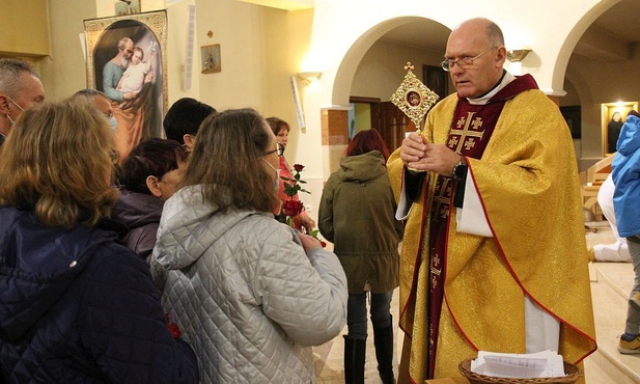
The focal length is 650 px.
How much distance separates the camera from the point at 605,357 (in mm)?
4371

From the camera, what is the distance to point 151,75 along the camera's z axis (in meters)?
6.23

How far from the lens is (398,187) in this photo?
8.80 feet

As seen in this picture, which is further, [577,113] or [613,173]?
[577,113]

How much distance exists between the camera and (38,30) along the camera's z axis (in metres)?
10.8

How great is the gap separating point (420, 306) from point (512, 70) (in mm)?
5657

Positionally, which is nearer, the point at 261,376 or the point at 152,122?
the point at 261,376

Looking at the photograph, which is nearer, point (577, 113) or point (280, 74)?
point (280, 74)

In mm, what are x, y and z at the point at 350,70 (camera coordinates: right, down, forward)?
(426, -1724, 9219)

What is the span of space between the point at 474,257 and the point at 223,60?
7742 mm

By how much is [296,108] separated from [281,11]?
4.64ft

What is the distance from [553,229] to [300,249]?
112 centimetres

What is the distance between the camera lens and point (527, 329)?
95.5 inches

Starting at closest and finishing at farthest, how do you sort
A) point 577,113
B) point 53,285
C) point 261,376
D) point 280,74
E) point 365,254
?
point 53,285 → point 261,376 → point 365,254 → point 280,74 → point 577,113

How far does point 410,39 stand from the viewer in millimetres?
11914

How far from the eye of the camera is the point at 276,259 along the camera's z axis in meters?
1.64

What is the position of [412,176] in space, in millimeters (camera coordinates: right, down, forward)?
(363, -59, 2562)

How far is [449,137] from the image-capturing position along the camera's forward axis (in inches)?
104

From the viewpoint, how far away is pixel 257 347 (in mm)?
1692

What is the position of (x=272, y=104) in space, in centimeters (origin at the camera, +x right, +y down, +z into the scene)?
(-71, -131, 970)

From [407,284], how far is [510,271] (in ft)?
1.63

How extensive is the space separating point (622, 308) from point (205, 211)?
479 cm

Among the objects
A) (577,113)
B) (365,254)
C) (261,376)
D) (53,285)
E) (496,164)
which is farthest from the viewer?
(577,113)
